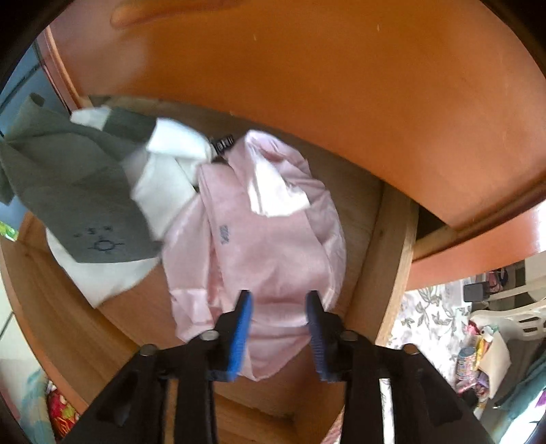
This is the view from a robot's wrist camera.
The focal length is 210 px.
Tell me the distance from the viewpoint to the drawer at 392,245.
The estimated depth of the drawer at 392,245 from the camera is 158 mm.
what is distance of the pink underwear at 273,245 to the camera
Relative to the camera, the pink underwear at 273,245 sits at a depth of 162 mm.
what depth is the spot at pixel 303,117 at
The spot at pixel 303,117 is at a depth of 101 mm.
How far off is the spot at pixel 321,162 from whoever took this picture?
The z-distance from the camera to the spot at pixel 321,162 is 239 mm.
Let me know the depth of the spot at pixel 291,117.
The z-distance from the camera to the spot at pixel 291,117 is 105 mm.
